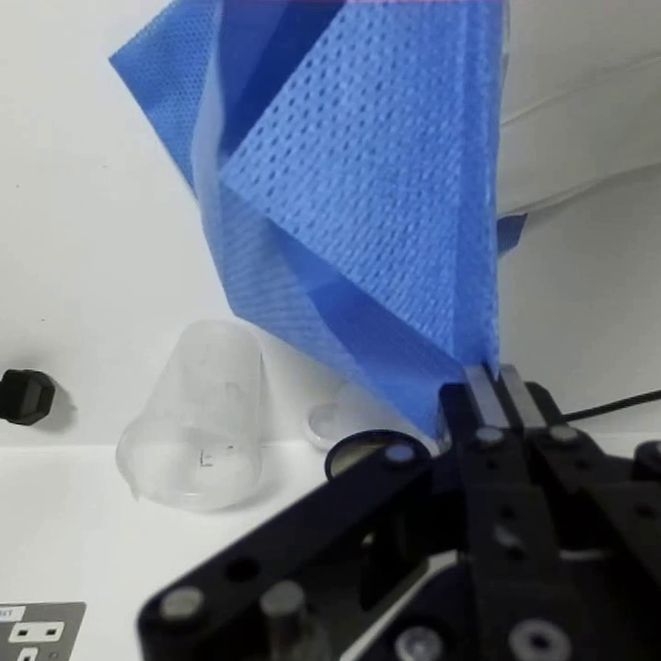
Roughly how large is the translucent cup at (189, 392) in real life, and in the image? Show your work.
Real size ≈ 14.8 cm
Endpoints: (189, 326), (189, 508)
Apparent size = 508 − 326 = 182 px
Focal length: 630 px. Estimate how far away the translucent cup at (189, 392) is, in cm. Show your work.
Depth = focal length × real size / apparent size = 630 × 14.8 / 182 = 51.2 cm
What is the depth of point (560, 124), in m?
0.430
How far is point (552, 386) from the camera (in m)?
0.583
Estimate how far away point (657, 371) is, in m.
0.574
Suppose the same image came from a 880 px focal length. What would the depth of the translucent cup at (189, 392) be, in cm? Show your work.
Depth = focal length × real size / apparent size = 880 × 14.8 / 182 = 71.6 cm
